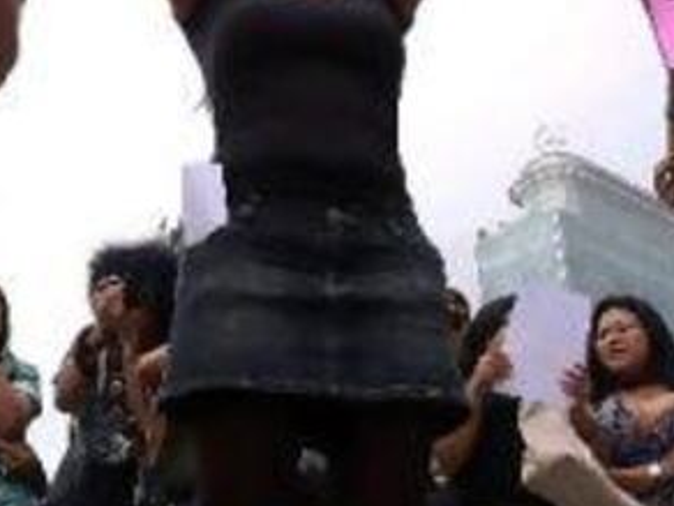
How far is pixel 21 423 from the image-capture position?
6315mm

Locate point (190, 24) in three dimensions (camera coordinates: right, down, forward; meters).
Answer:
(-0.25, -0.39, 3.85)

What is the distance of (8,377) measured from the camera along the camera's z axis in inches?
254

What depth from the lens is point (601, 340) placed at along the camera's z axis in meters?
6.08

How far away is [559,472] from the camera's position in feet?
18.7

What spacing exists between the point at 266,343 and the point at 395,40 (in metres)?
0.61

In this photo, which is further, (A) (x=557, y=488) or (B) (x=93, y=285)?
(B) (x=93, y=285)

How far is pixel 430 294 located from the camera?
355cm

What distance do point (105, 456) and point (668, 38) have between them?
2.90 meters

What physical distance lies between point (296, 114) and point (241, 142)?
10 centimetres

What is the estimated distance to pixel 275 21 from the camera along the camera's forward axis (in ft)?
11.9

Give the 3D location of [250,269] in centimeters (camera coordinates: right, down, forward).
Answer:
(-13, 2, 347)

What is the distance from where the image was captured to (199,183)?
4.96 m

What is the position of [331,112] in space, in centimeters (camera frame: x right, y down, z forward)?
(-1, -22, 355)

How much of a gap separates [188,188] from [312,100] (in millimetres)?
1507

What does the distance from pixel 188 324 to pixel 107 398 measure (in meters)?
3.20

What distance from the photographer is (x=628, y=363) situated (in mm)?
6038

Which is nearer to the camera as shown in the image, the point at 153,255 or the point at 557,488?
the point at 557,488

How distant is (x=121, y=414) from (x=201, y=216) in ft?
5.83

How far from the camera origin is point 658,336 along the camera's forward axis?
6.06m
